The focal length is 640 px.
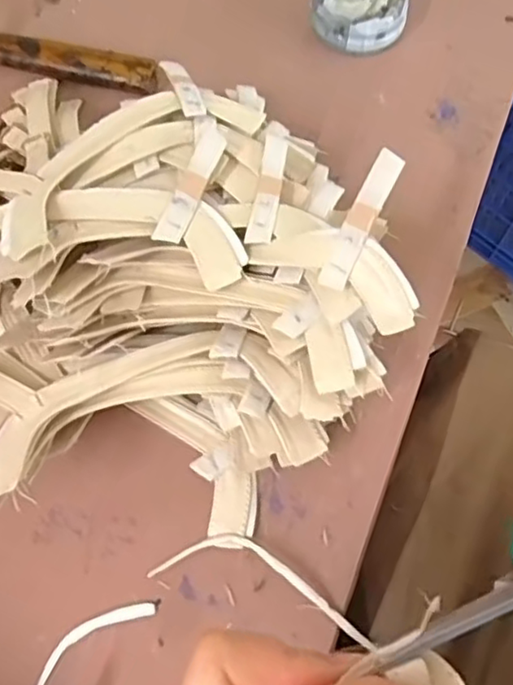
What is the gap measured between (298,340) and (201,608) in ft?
0.448

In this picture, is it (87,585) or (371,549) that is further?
(371,549)

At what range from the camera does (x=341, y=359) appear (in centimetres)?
31.0

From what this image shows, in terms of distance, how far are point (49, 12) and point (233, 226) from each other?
26.9 centimetres

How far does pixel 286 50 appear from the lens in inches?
17.27

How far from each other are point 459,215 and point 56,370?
26.0cm

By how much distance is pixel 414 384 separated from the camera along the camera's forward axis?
14.58 inches

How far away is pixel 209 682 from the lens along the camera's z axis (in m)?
0.200

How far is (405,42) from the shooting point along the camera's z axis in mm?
447

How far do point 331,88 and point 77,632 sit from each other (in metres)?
0.359

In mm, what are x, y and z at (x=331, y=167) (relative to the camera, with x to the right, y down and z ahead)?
(50, -117, 409)

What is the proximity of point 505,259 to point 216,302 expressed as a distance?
93.3 cm

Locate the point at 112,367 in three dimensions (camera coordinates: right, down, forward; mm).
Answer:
(-69, 10, 322)

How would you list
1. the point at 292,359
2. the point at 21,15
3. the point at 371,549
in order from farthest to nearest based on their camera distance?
the point at 21,15 → the point at 371,549 → the point at 292,359

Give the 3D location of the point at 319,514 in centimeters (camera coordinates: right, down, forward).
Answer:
(3.4, 8.7, 34.3)

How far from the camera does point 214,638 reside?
20.6cm

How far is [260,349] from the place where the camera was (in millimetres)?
327

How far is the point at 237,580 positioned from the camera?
33.3 centimetres

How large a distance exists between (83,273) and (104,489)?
0.369ft

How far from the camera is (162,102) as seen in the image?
35.4cm

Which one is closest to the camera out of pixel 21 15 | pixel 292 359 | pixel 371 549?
pixel 292 359

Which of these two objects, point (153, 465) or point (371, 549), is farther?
point (371, 549)
